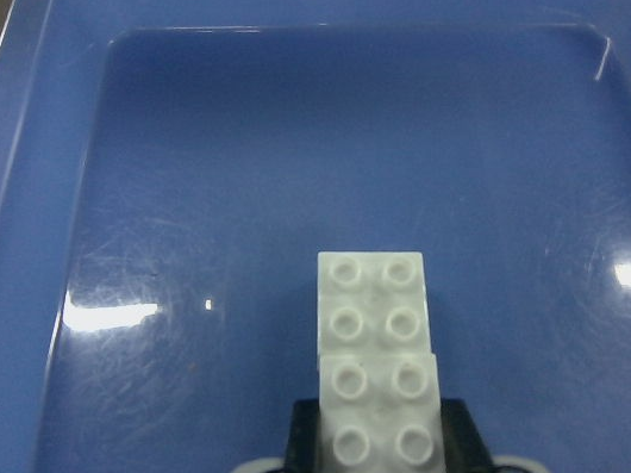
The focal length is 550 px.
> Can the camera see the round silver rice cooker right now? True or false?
false
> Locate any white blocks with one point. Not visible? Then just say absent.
column 378, row 343
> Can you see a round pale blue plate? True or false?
false
